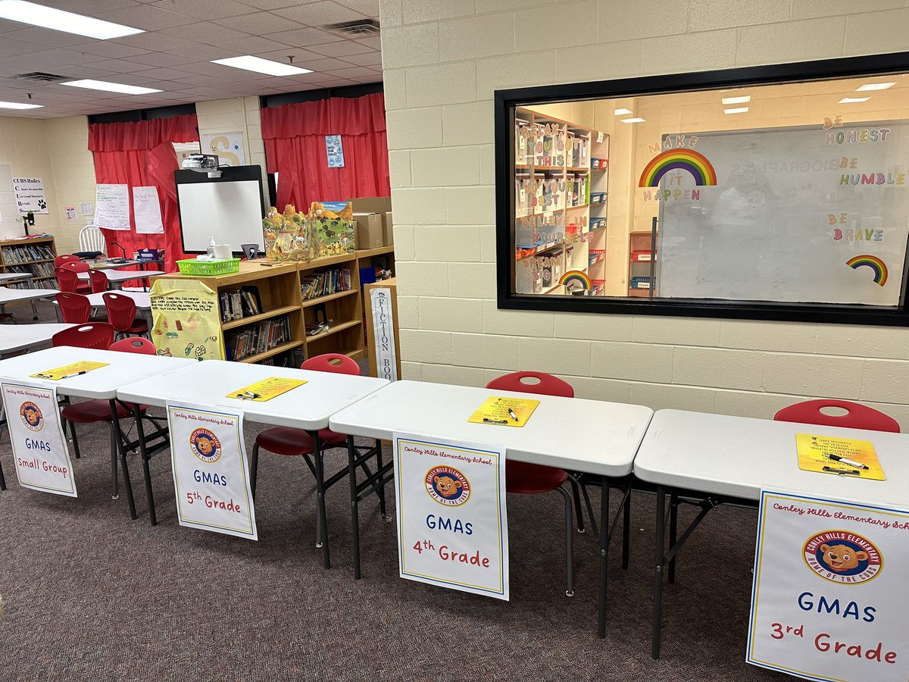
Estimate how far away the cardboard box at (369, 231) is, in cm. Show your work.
Edge pixels: (369, 213), (369, 249)
Real size ≈ 34.4 cm
Size in pixels = 249 - 213 = 36 px
Focal length ≈ 620 px
Distance = focal length * real size / size in pixels = 620 * 34.4 / 36 = 592.4 cm
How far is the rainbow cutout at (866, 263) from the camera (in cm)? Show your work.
Edge pixels: (848, 259), (886, 283)
Real size ≈ 19.4 cm
Size in pixels = sqrt((886 - 848)^2 + (283 - 259)^2) = 45 px
Distance = focal length * real size / size in pixels = 620 * 19.4 / 45 = 267.3 cm
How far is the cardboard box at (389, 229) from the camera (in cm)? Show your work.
Edge pixels: (387, 211), (389, 246)
Real size ≈ 36.1 cm
Size in pixels = sqrt((389 - 387)^2 + (246 - 211)^2) = 35 px
Distance = focal length * real size / size in pixels = 620 * 36.1 / 35 = 639.5 cm
